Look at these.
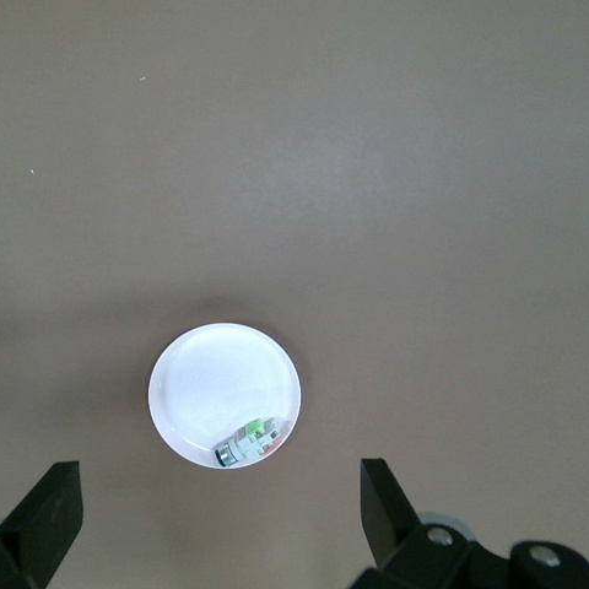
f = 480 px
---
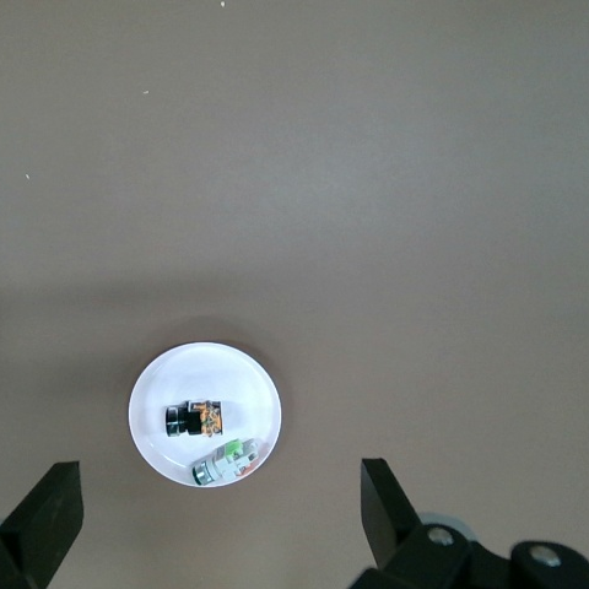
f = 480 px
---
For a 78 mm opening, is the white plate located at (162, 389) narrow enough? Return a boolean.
False
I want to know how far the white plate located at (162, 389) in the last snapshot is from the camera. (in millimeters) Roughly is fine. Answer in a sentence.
The camera sees the white plate located at (162, 389) in the last snapshot at a depth of 581 mm.
